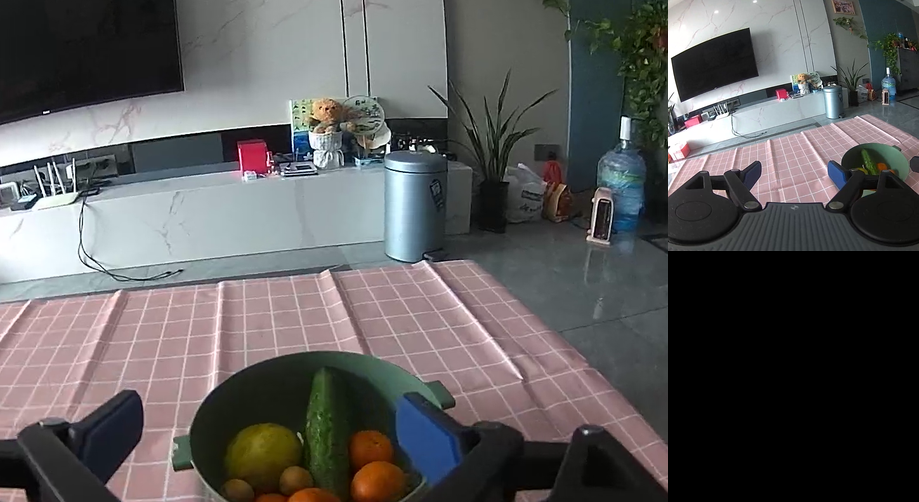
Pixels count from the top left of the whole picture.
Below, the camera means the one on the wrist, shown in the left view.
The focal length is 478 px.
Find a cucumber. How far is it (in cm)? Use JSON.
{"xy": [325, 429], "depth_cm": 37.5}
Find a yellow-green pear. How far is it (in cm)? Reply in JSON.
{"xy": [263, 448], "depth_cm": 35.6}
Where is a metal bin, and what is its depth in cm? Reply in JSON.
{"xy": [413, 213], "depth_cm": 170.3}
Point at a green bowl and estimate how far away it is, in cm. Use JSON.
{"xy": [254, 384], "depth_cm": 41.7}
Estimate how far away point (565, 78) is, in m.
1.997
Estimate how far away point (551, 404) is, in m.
0.432
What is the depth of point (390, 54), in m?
1.912
